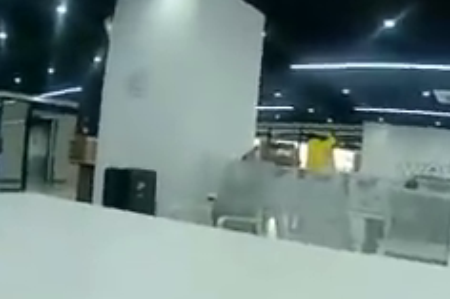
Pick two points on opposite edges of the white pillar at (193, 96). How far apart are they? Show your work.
Real span ≈ 142.4 cm
Opposite edges: (104, 88), (256, 103)
Span in pixels = sqrt((256 - 104)^2 + (103 - 88)^2) = 153 px
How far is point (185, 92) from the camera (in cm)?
303.0
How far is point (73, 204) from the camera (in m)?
1.462
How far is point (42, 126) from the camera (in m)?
5.263
